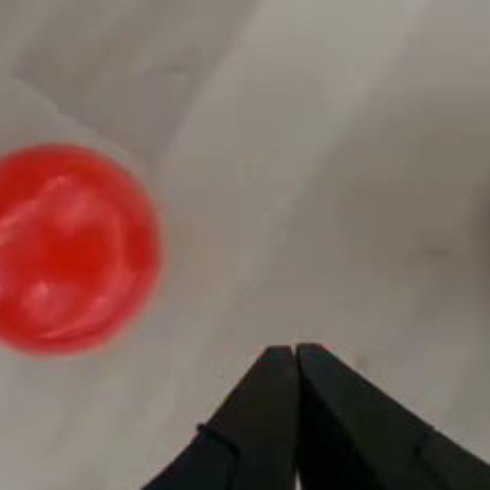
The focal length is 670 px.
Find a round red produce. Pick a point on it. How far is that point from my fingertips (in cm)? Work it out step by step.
Where the fingertips would meet: pixel (289, 372), depth ≈ 10.9 cm
Round red produce: pixel (54, 245), depth ≈ 15.6 cm
Ahead = object depth − fingertip depth = 15.6 − 10.9 = 4.7 cm
Right of the fingertips ≈ -5.0 cm
Down from the fingertips ≈ -2.1 cm
Total distance = √(ahead² + right² + down²) = √(4.7² + (-5.0)² + (-2.1)²) = 7.2 cm
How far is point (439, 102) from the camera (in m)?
0.218
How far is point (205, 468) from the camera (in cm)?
6.5
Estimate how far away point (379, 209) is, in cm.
21.8
